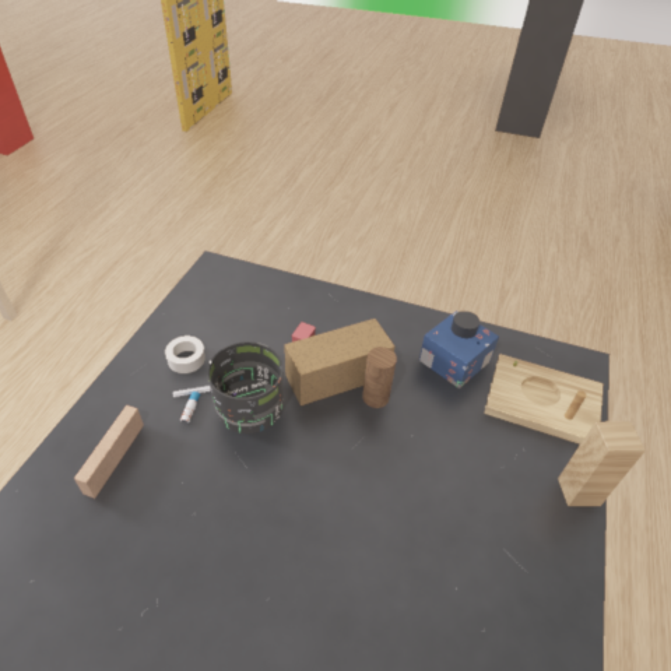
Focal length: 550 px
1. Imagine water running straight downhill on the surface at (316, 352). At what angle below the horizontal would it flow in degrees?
0°
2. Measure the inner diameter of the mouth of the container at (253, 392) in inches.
3.3 in
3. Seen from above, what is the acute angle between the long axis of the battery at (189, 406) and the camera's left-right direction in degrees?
81°
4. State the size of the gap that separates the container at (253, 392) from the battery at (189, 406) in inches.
0.9 in
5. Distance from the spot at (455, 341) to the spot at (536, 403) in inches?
4.9 in
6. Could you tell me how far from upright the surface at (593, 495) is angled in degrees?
0°
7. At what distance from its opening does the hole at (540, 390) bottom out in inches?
0.4 in
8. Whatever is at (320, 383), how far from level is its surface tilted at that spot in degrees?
90°
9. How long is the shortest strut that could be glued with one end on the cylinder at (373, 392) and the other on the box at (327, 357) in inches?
0.2 in
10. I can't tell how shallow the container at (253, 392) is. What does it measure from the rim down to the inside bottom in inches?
2.6 in
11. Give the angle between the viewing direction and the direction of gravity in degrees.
44°
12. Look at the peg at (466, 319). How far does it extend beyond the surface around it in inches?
0.7 in
